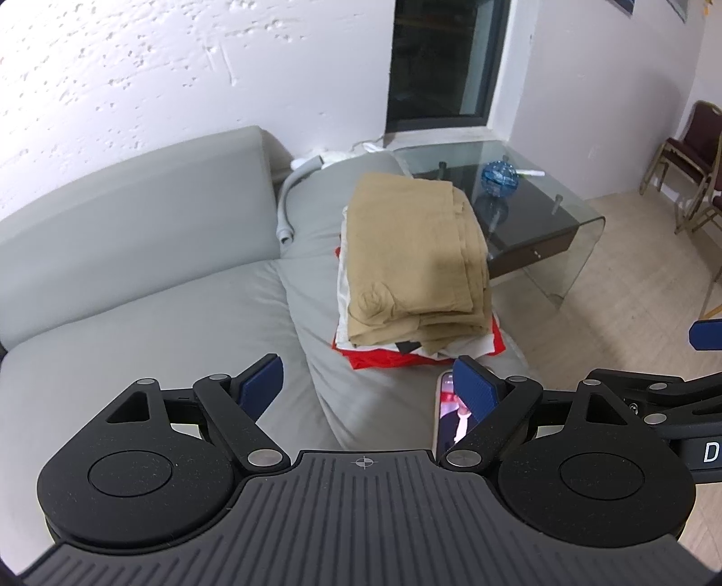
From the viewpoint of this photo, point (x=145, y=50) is 43.5 cm away.
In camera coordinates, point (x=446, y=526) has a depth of 4.2 cm.
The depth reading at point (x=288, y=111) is 69.4 cm.
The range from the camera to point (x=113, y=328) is 52.5 cm.
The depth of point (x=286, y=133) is 73.1 cm.
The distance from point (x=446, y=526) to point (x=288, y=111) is 80.8 cm.
